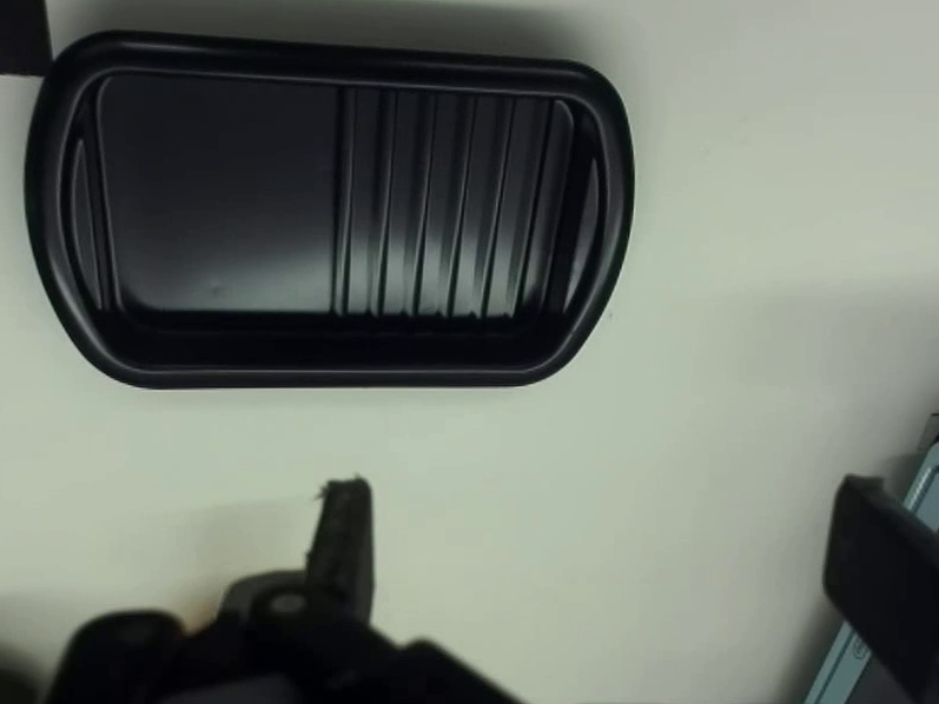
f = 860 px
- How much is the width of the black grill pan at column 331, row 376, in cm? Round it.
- roughly 15 cm
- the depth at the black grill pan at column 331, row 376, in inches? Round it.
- roughly 16 in
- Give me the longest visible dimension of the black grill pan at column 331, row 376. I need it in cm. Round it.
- roughly 26 cm
